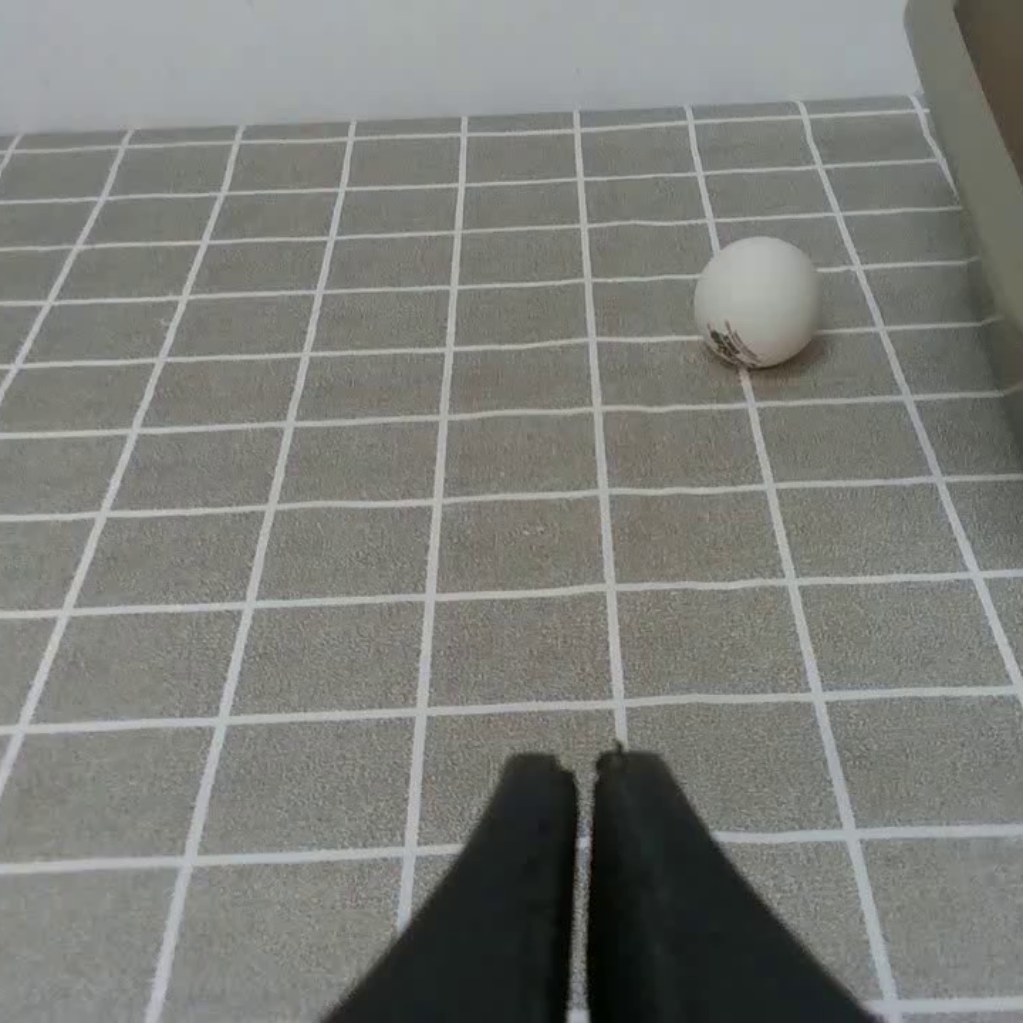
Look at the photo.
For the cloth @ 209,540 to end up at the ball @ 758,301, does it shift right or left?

right

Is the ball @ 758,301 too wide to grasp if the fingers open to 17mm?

yes

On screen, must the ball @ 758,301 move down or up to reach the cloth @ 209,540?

down

